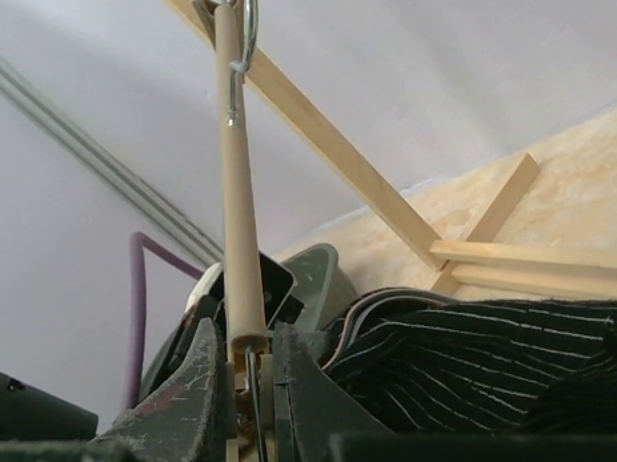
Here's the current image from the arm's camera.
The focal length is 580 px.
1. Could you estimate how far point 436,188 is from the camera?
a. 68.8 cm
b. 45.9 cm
a. 68.8 cm
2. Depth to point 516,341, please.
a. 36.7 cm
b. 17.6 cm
b. 17.6 cm
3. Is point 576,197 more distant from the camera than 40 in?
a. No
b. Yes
a. No
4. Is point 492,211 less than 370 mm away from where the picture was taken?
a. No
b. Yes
a. No
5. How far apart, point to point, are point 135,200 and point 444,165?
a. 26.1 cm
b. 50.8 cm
b. 50.8 cm
